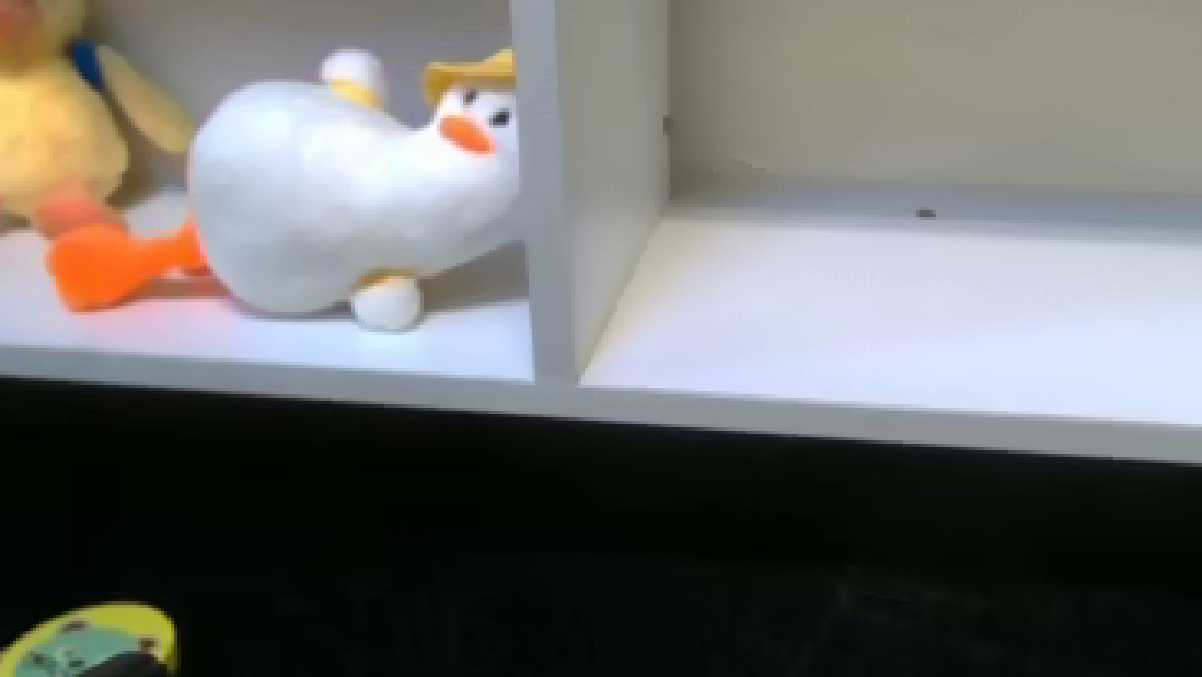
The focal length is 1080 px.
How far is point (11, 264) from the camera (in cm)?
40.2
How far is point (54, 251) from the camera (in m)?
0.36
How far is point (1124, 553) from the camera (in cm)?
38.9
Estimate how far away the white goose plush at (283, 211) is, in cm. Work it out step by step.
Physical size ≈ 7.4 cm
Opposite edges: (281, 84), (286, 314)
Size in pixels = √((286 − 281)² + (314 − 84)²) = 230 px
Depth = focal length × physical size / size in pixels = 1080 × 7.4 / 230 = 34.7 cm
